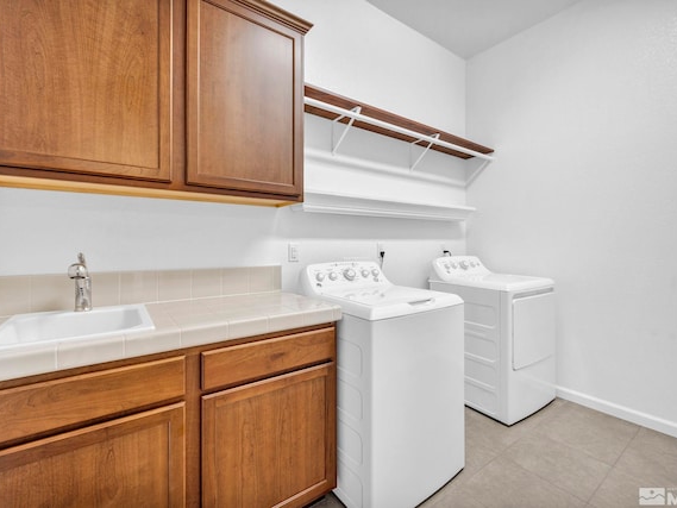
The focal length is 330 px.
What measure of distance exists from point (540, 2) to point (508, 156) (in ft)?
3.56

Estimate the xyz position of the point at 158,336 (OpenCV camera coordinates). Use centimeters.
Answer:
(-56, 26, 100)

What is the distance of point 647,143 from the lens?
6.97 feet

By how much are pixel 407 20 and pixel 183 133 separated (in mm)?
2219

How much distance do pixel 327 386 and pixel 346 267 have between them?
2.53ft

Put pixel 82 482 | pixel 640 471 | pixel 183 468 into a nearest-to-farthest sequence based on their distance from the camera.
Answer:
pixel 82 482, pixel 183 468, pixel 640 471

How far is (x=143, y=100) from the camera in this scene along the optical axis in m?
1.21

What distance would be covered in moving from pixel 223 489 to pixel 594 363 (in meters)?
2.53

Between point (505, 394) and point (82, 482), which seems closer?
point (82, 482)

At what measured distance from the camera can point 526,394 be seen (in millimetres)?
2217

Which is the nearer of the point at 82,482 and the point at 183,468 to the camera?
the point at 82,482

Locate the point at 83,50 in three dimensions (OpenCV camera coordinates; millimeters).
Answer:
(-880, -703, 1102)

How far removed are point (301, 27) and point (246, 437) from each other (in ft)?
6.07

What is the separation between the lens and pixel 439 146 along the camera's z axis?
9.01 ft

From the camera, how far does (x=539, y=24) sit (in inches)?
103

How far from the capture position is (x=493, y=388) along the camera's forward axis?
2.19 m

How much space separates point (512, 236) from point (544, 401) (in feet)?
4.22

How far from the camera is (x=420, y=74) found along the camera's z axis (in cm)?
277

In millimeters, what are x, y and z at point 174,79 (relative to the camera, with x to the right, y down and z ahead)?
(-650, -691, 1269)

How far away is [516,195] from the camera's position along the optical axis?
278 cm

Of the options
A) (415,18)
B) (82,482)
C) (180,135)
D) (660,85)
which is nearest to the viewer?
(82,482)

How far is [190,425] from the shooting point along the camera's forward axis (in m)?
1.09

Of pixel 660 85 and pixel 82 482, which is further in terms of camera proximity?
pixel 660 85
